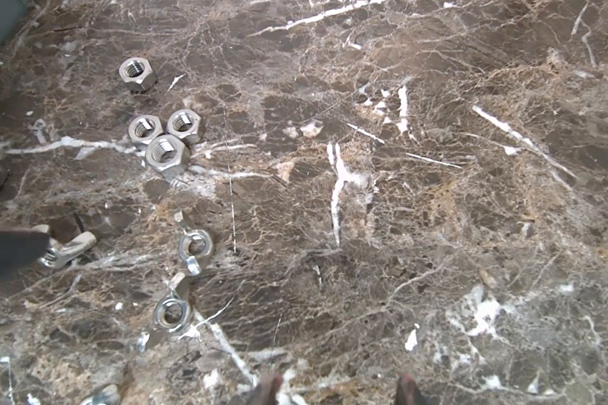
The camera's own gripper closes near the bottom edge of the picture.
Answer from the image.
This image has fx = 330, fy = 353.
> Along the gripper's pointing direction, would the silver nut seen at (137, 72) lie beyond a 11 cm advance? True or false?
True
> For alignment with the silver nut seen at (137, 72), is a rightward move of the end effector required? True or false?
False
